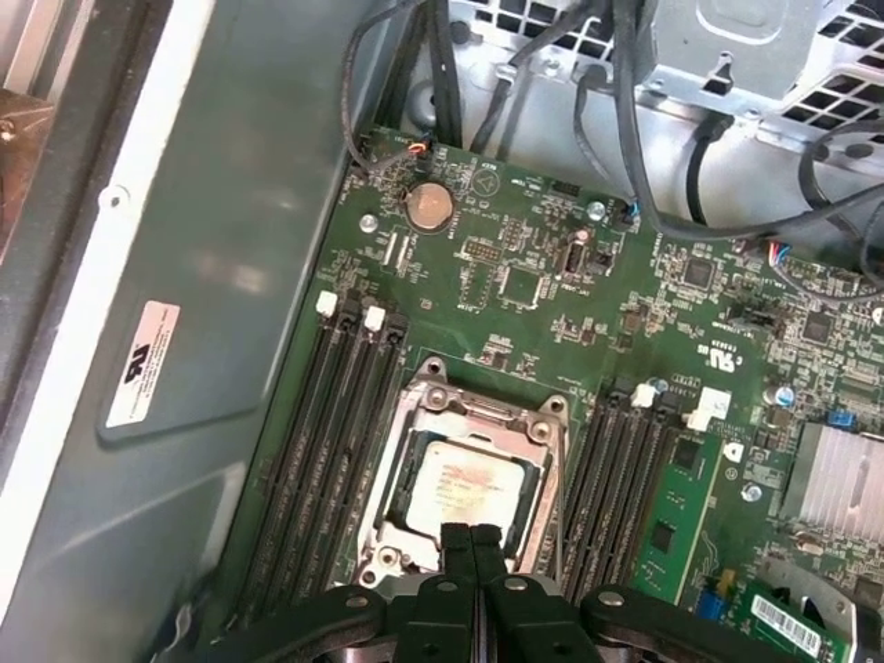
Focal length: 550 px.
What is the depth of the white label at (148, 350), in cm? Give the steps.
Actual size ≈ 3.0 cm
Edge pixels: (124, 424), (164, 302)
Size in the image = √((164 − 124)² + (424 − 302)²) = 128 px
Depth = focal length × actual size / size in the image = 550 × 3.0 / 128 = 12.9 cm
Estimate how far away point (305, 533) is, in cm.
23.3
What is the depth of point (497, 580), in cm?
11.6
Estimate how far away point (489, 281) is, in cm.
24.1
